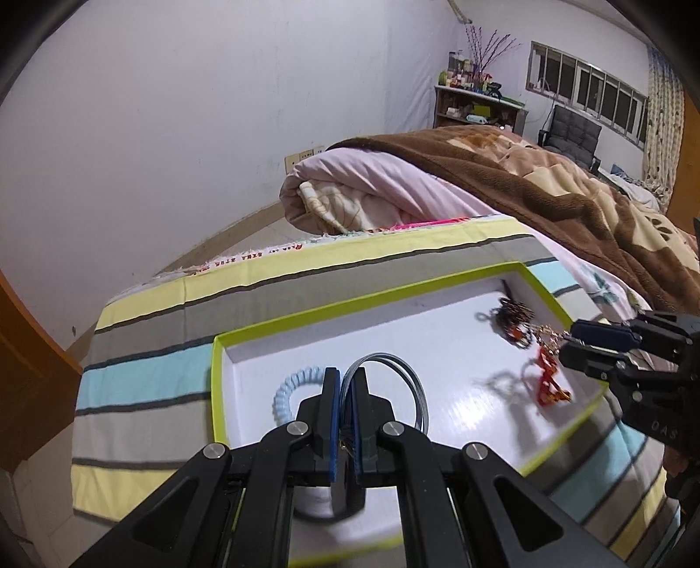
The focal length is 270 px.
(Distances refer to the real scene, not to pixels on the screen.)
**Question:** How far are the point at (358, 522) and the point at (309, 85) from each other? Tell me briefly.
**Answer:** Best guess: 56.9 in.

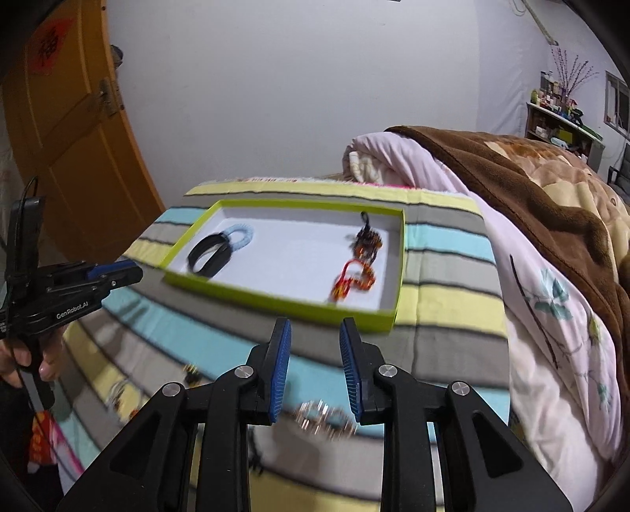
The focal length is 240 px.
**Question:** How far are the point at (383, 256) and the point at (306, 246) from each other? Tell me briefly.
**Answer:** Best guess: 3.7 in.

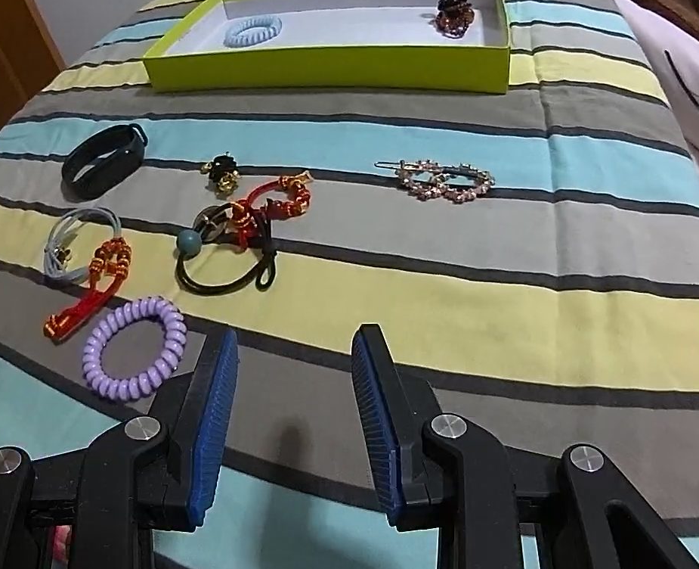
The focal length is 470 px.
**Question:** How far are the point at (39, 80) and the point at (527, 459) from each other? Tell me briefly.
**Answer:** Best guess: 50.5 in.

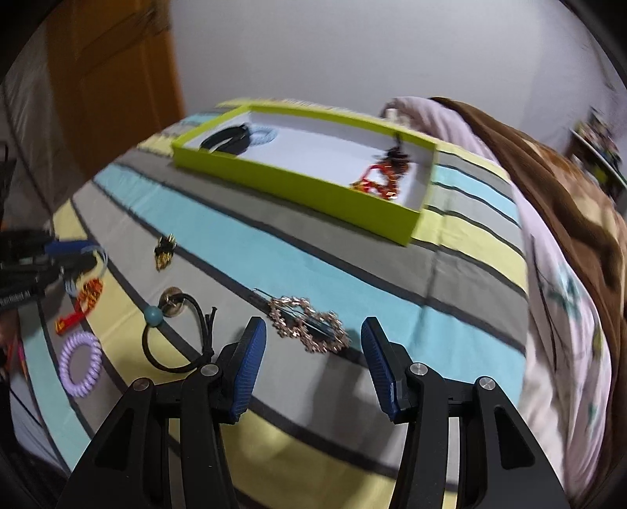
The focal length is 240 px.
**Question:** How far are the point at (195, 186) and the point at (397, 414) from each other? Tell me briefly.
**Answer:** Best guess: 9.9 in.

